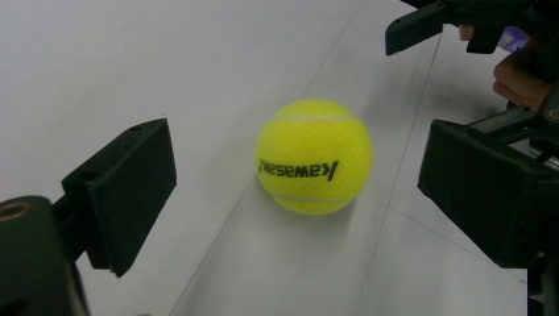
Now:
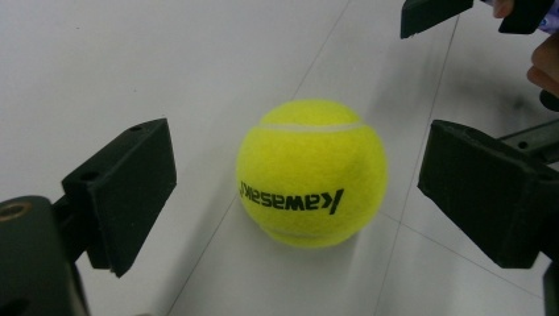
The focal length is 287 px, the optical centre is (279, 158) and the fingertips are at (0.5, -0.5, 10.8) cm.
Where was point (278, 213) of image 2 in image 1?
[289, 181]
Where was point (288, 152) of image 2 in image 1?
[296, 133]
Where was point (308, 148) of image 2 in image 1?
[312, 131]
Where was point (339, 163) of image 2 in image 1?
[335, 142]
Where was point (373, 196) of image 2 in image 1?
[361, 169]
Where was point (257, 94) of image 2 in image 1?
[269, 100]
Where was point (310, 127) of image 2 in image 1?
[313, 116]
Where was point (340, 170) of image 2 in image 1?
[336, 147]
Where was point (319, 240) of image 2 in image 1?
[320, 203]
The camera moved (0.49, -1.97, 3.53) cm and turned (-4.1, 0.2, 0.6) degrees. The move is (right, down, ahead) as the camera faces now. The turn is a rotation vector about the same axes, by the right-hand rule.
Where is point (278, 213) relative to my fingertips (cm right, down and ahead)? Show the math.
In image 1: (289, 181)
Lens distortion: small
Without the rotation = (289, 181) rotated by (4.1, -0.2, -0.6) degrees = (288, 160)
Parallax in y = 160 - 213 = -53 px
Pixels from centre = 160 - 158 = 2 px
Depth = (focal length × move down - pixels from centre × move ahead) / parallax = (287 × (-1.97) - 2 × 3.53) / (-53) = (-565.39 - 7.06) / (-53) = -572.45 / (-53) = 10.8 cm
Right of the camera = (x - centre x) × depth / focal length = (278 - 279) × 10.8 / 287 = 0.0 cm
Down from the camera = (y - centre y) × depth / focal length = (213 - 158) × 10.8 / 287 = 2.1 cm
Offset = (right, down, depth) - fingertips = (0.0, 2.1, 10.8) - (0.5, -0.5, 10.8) = (-0.5, 2.6, 0.0) cm
Between the fingers? no
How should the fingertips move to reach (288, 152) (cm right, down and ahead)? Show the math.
In image 1: (296, 133)
Lens distortion: small
Without the rotation = (296, 133) rotated by (4.1, -0.2, -0.6) degrees = (295, 112)
Parallax in y = 112 - 152 = -40 px
Pixels from centre = 112 - 158 = -46 px
Depth = (focal length × move down - pixels from centre × move ahead) / parallax = (287 × (-1.97) - (-46) × 3.53) / (-40) = (-565.39 - (-162.38)) / (-40) = -403.01 / (-40) = 10.1 cm
Right of the camera = (x - centre x) × depth / focal length = (288 - 279) × 10.1 / 287 = 0.3 cm
Down from the camera = (y - centre y) × depth / focal length = (152 - 158) × 10.1 / 287 = -0.2 cm
Offset = (right, down, depth) - fingertips = (0.3, -0.2, 10.1) - (0.5, -0.5, 10.8) = (-0.2, 0.3, -0.7) cm
Between the fingers? yes
